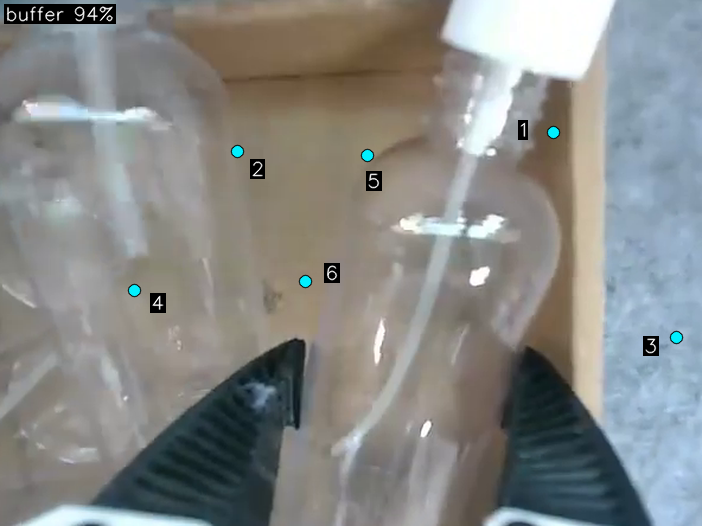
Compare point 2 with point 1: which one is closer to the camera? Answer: Point 1
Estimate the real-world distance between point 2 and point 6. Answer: 38 mm
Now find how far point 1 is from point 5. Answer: 47 mm
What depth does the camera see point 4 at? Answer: 139 mm
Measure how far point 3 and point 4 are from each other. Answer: 140 mm
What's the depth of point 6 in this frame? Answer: 141 mm
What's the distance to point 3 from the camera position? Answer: 136 mm
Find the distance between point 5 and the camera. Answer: 133 mm
